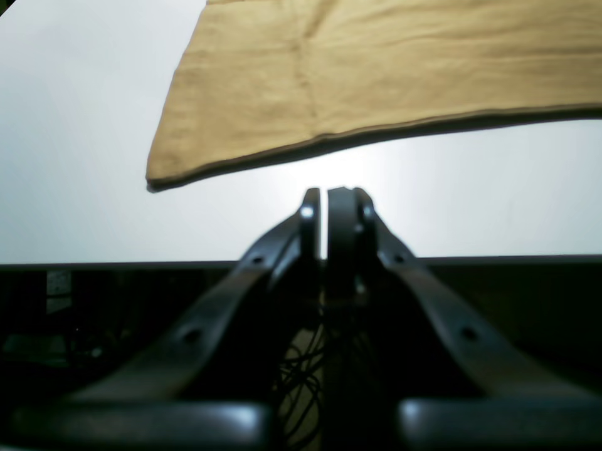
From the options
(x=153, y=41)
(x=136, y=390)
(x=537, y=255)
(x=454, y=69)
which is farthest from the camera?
(x=153, y=41)

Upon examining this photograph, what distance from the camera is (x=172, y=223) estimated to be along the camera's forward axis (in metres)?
0.197

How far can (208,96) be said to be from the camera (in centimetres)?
24.2

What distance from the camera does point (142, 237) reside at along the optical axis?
0.639 ft

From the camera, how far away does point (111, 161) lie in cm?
23.0

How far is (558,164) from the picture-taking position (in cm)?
17.7

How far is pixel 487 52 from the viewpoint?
8.88 inches

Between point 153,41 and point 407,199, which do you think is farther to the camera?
point 153,41

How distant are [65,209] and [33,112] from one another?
114 millimetres

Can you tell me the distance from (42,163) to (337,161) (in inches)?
7.66

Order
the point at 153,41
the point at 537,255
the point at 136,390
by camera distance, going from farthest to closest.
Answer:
the point at 153,41 > the point at 537,255 > the point at 136,390

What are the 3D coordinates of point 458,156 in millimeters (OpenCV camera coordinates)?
(91, -40, 190)

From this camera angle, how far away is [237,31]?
285 millimetres

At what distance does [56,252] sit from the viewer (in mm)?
199

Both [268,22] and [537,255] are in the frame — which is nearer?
[537,255]

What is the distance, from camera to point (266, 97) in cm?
23.4

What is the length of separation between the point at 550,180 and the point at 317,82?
0.157m

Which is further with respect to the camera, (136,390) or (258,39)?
(258,39)

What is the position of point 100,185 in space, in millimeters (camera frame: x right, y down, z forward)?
(-122, -25, 221)

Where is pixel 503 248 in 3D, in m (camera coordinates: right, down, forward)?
(0.099, 0.011, 0.157)

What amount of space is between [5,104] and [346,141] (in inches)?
10.80

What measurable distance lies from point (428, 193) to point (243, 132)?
4.69 inches

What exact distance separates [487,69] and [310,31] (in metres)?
0.138
